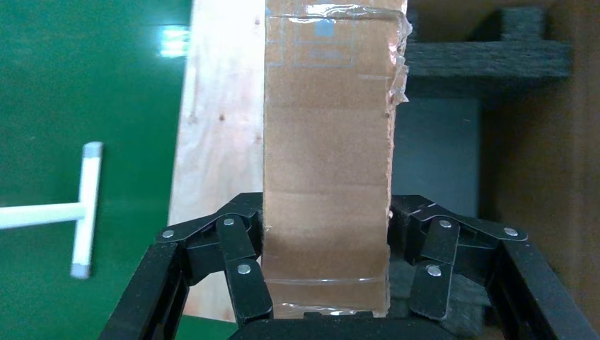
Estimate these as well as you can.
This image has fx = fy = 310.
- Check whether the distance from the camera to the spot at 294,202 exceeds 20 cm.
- no
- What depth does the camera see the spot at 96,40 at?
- Roughly 45.3 cm.
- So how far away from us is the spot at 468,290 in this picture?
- Around 29.1 cm.
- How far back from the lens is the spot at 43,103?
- The spot at 43,103 sits about 47.0 cm away.
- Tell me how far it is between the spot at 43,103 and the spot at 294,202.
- They're about 53.5 cm apart.
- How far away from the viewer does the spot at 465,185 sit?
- It's 41.0 cm away.
